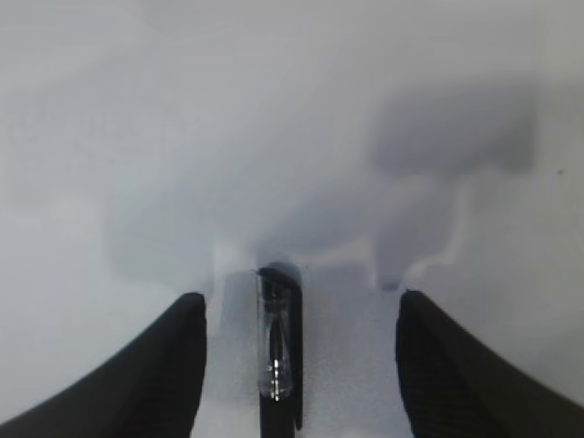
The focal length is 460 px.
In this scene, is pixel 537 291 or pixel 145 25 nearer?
pixel 145 25

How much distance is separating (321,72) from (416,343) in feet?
0.25

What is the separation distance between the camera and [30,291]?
0.438ft

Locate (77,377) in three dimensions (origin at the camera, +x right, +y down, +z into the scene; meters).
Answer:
(-0.064, 0.047, 0.139)

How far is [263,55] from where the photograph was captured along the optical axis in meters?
0.13

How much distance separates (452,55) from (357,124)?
0.110ft

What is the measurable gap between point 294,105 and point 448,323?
0.07m

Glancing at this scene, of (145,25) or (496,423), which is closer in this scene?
(496,423)

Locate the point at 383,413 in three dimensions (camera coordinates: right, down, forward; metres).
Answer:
(0.029, 0.062, 0.149)

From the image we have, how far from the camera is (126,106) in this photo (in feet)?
0.42

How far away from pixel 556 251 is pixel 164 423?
0.12 meters

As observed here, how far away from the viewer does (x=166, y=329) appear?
0.10 meters

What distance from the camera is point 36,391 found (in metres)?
0.14

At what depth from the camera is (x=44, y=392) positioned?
0.14 meters

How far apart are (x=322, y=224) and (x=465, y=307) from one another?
53mm

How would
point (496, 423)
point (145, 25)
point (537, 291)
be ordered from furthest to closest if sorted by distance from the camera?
point (537, 291)
point (145, 25)
point (496, 423)

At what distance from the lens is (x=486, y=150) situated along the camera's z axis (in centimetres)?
13.7

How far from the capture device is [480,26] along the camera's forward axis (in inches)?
5.15

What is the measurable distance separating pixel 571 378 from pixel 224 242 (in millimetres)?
121

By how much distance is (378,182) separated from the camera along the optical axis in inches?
5.36

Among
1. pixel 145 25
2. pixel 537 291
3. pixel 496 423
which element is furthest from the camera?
pixel 537 291

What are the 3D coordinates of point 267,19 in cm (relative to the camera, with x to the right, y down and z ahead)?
(-0.7, -5.5, 12.6)
